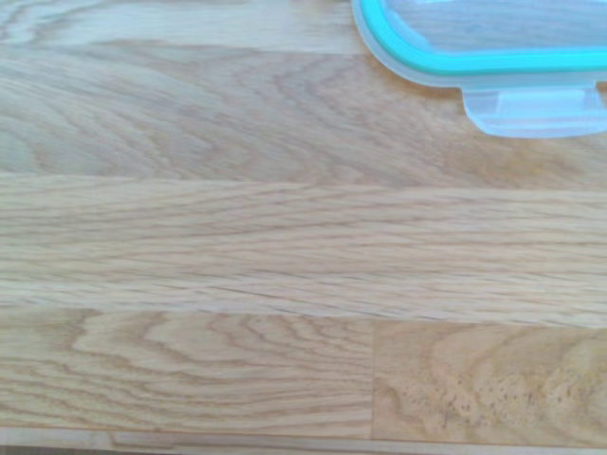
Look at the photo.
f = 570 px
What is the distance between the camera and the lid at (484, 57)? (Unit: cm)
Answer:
20.8 centimeters
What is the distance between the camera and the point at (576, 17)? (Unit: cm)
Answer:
21.7 centimeters
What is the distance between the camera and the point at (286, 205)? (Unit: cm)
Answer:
21.5 centimeters
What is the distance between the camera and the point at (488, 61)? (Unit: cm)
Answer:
20.7 centimeters
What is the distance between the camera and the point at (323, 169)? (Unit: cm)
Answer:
21.6 centimeters
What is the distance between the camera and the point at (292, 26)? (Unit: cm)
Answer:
21.9 centimeters
